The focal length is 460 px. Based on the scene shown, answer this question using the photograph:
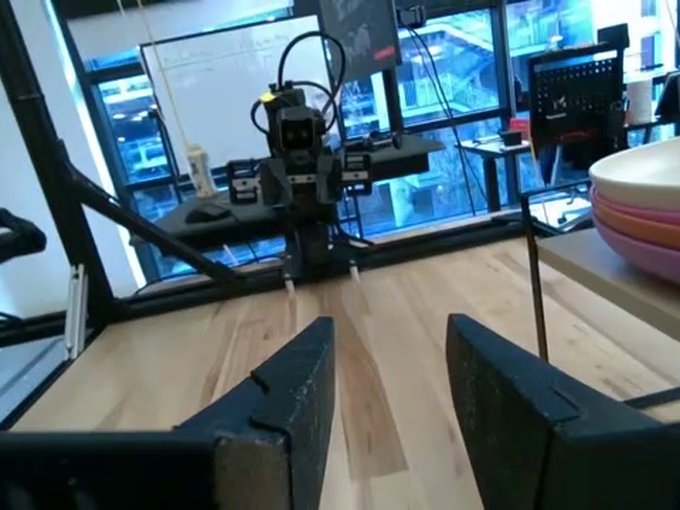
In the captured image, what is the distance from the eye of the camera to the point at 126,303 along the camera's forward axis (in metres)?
0.781

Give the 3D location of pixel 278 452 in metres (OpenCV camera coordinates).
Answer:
(-0.007, 0.022, 0.051)

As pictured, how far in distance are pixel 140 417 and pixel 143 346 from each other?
0.619 ft

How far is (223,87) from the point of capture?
306.2 cm

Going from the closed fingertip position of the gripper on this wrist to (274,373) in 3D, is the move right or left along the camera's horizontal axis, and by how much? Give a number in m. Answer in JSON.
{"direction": "left", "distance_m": 0.023}

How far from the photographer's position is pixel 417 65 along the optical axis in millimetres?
3468

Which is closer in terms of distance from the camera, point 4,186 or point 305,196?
point 305,196

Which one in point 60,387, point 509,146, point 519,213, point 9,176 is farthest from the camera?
point 9,176

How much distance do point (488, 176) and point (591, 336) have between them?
7.897 ft

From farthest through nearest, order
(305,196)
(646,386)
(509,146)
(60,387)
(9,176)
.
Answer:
1. (9,176)
2. (509,146)
3. (305,196)
4. (60,387)
5. (646,386)

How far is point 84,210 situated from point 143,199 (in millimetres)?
3060

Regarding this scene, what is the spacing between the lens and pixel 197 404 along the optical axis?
1.579ft

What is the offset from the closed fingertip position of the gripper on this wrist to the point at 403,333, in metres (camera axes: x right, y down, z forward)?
(0.062, 0.073, 0.430)

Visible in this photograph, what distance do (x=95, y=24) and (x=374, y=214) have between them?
2.403 m

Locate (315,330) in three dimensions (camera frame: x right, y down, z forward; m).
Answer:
(-0.005, 0.015, 0.092)

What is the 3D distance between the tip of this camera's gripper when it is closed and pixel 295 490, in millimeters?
53

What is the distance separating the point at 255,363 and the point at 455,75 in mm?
3434

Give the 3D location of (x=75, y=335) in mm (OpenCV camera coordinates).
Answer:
(-393, 119, 686)

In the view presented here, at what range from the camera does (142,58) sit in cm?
304.4

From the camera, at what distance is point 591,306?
511mm

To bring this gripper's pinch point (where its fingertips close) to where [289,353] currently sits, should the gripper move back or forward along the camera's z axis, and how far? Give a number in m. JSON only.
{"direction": "back", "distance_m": 0.027}

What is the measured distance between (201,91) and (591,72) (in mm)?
2328

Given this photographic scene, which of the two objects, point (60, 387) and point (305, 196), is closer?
point (60, 387)

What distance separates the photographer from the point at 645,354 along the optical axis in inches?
16.17

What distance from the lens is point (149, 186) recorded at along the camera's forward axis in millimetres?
3532

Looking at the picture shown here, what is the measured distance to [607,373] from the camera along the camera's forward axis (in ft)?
1.298

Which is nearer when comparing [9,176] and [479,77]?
[9,176]
